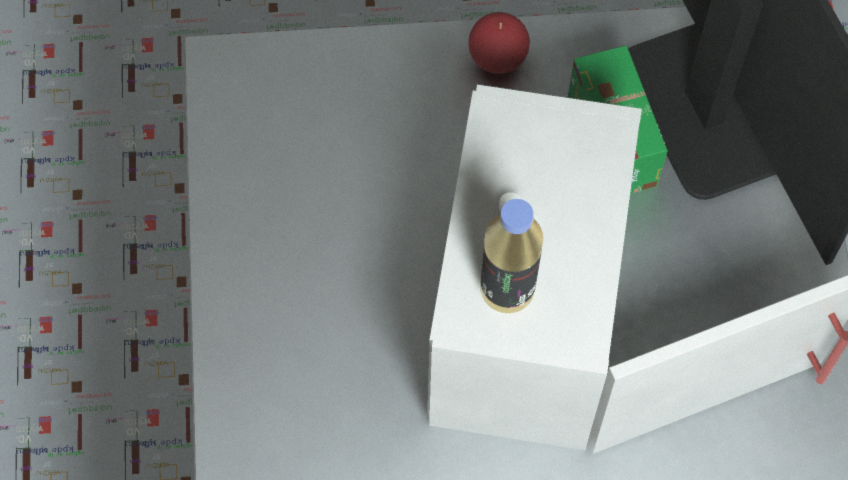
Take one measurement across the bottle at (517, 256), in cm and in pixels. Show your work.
Real size ≈ 5.4 cm
Endpoints: (483, 253), (540, 258)
Size in the image = √((540 − 483)² + (258 − 253)²) = 57 px
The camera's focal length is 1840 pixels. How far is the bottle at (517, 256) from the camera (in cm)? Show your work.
Depth = focal length × real size / size in the image = 1840 × 5.4 / 57 = 174.3 cm
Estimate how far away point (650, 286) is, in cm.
212.2
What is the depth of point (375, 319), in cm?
210.2
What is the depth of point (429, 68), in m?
2.237
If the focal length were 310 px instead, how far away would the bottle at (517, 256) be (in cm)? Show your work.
Depth = focal length × real size / size in the image = 310 × 5.4 / 57 = 29.4 cm
